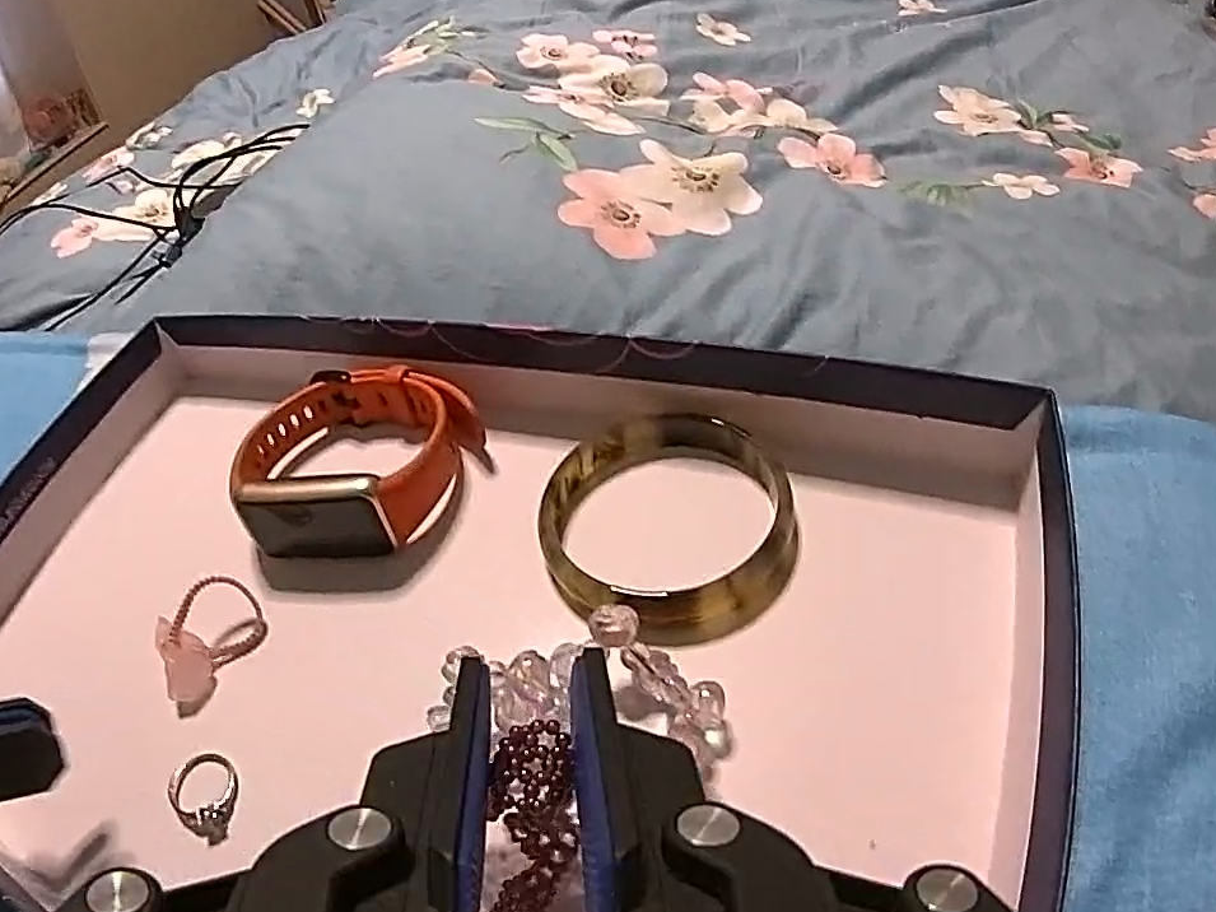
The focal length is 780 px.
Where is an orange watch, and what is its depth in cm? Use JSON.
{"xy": [289, 511], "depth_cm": 19.5}
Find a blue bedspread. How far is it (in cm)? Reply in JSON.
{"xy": [813, 97], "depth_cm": 60.5}
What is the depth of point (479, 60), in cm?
58.9
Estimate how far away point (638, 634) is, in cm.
17.1
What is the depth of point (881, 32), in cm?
69.0
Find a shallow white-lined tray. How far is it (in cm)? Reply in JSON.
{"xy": [904, 701], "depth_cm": 14.5}
